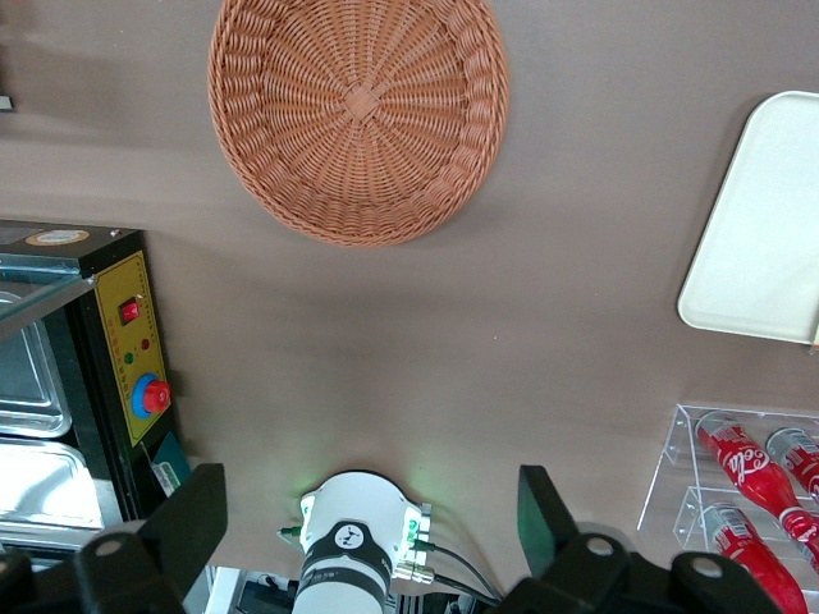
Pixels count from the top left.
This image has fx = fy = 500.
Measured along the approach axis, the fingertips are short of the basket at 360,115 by 40 cm.
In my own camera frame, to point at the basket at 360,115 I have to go up.
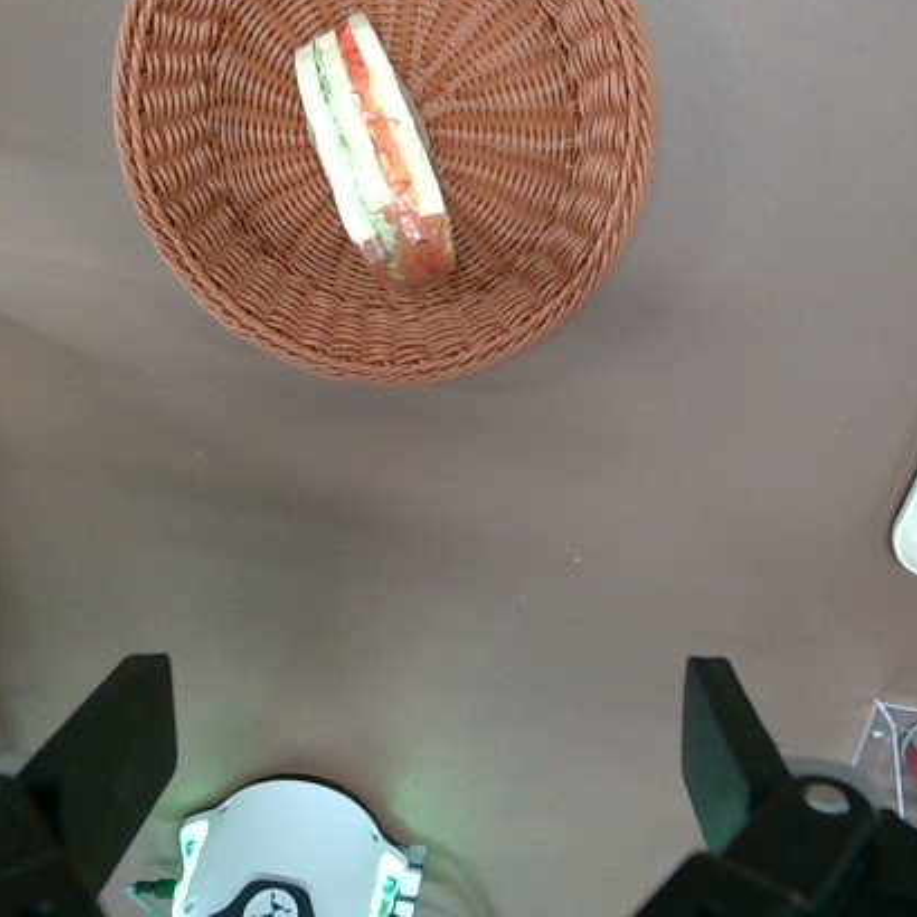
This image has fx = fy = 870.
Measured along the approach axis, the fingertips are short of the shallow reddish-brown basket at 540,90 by 37 cm.
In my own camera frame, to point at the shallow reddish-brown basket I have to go up.
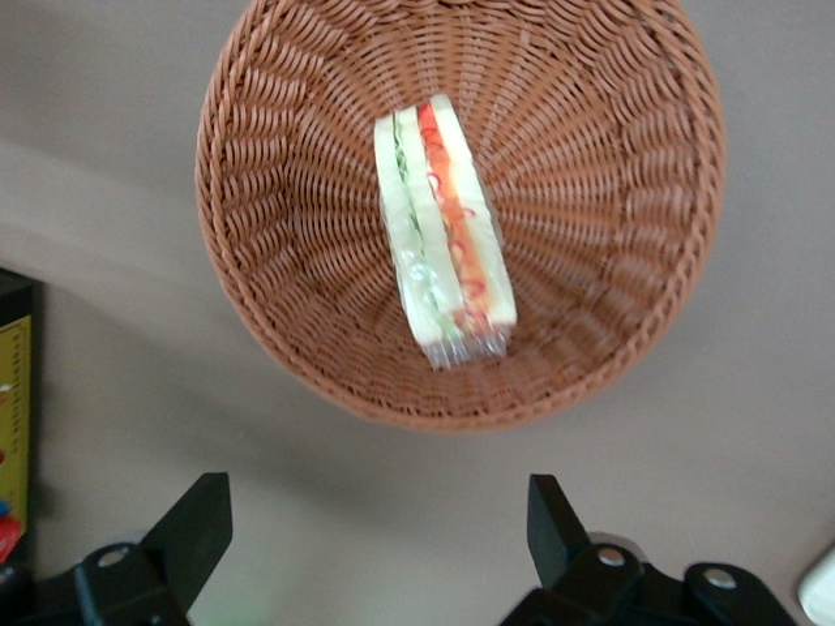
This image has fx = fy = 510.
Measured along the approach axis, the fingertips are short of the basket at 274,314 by 17 cm.
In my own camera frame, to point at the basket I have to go up.
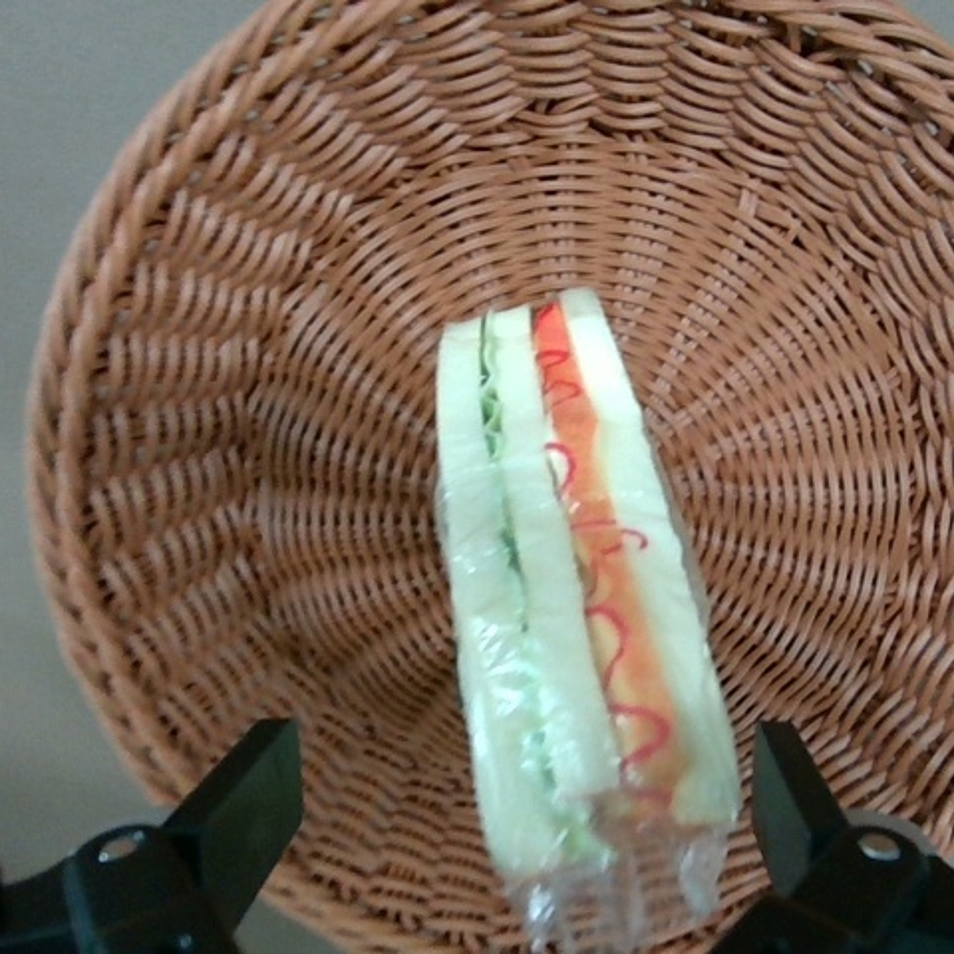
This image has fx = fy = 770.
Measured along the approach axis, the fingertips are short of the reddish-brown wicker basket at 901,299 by 8 cm.
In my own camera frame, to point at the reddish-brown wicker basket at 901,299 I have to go up.
